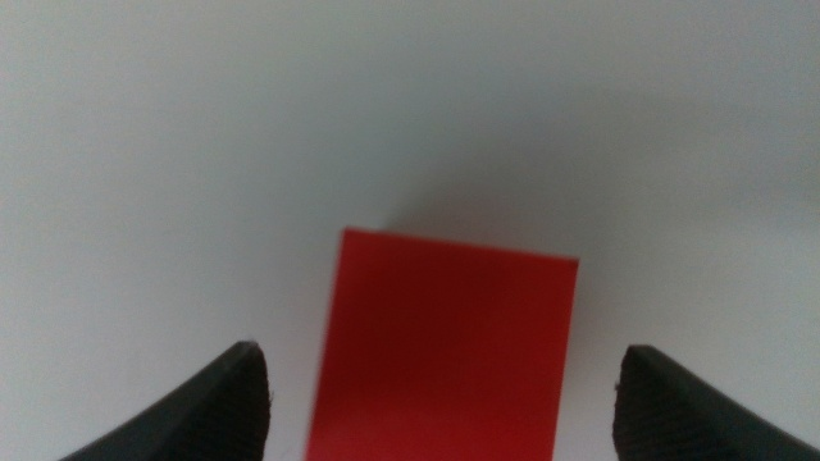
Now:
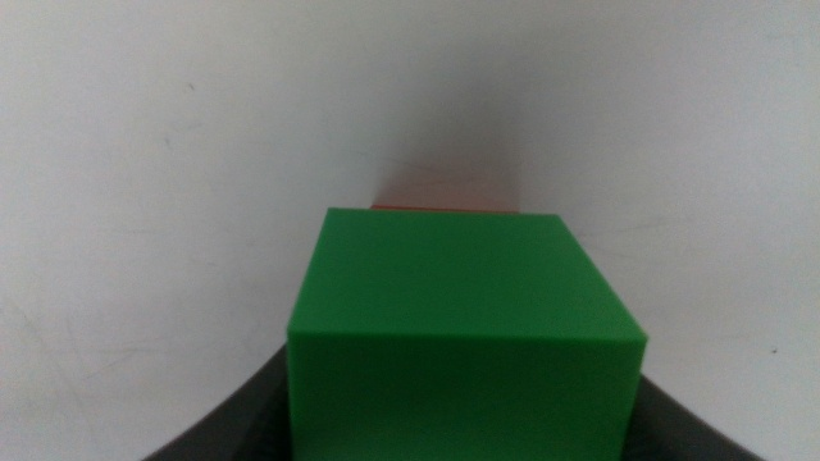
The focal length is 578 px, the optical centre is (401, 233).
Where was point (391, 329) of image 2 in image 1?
moved
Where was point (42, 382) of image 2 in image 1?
out of view
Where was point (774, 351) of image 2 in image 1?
out of view
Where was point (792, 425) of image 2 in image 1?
out of view
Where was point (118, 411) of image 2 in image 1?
out of view
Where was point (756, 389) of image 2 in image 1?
out of view
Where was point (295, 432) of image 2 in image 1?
on the gripper
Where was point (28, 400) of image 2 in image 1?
out of view
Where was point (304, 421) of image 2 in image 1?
on the gripper
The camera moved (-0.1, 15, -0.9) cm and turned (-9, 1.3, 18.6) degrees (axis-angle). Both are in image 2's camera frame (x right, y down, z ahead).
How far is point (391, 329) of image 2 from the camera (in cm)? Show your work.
Same point in image 1: it moved, so can't triangulate
Depth ≈ 8.8 cm
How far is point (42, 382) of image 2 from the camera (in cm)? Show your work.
Same point in image 1: out of view, so can't triangulate
Depth ≈ 19.9 cm
